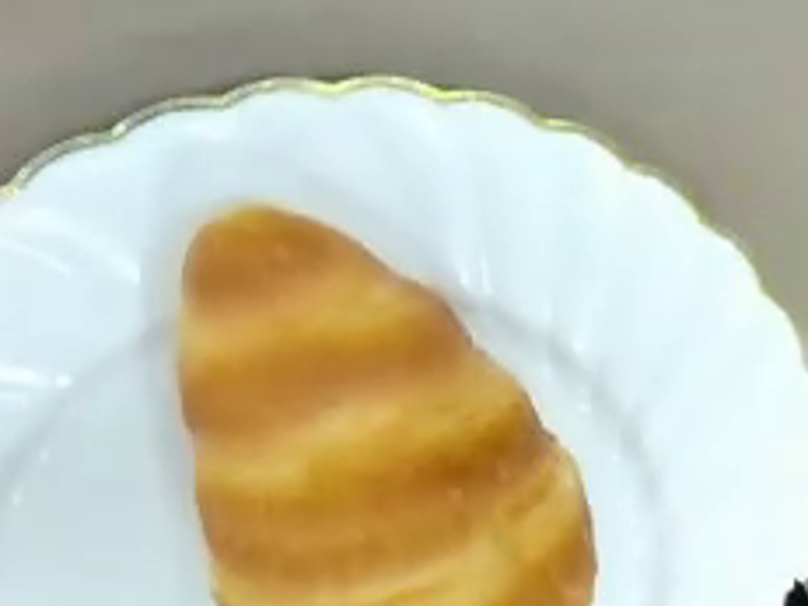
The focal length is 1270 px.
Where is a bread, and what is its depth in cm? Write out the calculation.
Pixel: (390, 492)
Opposite edges: (214, 567), (581, 494)
Span in the image = √((581 - 214)² + (567 - 494)²) = 374 px
Real span ≈ 6.6 cm
Depth = focal length × real span / span in the image = 1270 × 6.6 / 374 = 22.4 cm
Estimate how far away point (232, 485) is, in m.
0.211
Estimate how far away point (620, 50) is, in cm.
23.9
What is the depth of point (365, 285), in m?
0.214
